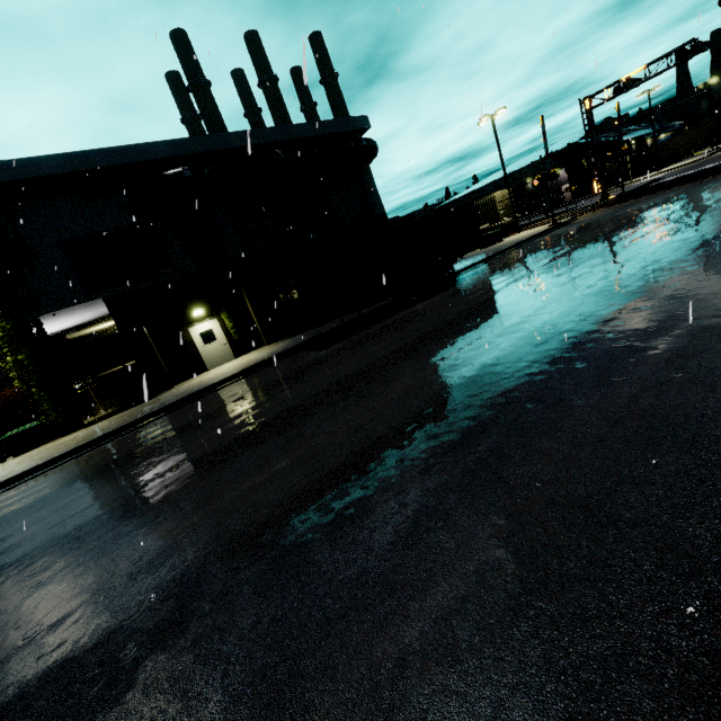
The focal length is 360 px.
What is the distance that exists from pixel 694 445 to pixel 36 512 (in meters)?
11.9

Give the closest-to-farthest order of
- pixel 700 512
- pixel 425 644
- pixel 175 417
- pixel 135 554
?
1. pixel 425 644
2. pixel 700 512
3. pixel 135 554
4. pixel 175 417

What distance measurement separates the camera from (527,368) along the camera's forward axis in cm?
618

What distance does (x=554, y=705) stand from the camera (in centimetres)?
201

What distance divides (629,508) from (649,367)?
276cm

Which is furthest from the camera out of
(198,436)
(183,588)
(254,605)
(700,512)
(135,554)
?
(198,436)

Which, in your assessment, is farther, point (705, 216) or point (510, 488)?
point (705, 216)

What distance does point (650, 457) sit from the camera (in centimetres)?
342

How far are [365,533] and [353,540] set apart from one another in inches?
5.7

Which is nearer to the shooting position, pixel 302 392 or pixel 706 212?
pixel 302 392

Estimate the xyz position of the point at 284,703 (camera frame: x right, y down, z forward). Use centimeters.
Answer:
(-53, 240, 252)

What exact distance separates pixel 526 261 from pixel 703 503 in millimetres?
16456

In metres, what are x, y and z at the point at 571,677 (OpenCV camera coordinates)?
(1.23, 1.85, 2.10)

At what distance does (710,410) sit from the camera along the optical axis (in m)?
3.72

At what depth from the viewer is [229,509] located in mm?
5285

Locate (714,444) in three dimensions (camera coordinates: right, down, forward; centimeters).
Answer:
(324, 77, 330)

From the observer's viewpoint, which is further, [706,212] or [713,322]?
[706,212]

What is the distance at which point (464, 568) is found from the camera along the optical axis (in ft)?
9.89

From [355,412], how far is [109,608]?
14.5 ft

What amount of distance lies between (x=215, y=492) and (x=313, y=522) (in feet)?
8.13

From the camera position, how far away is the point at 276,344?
19.4m

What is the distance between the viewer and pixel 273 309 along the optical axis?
2070cm

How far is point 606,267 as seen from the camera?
10812mm
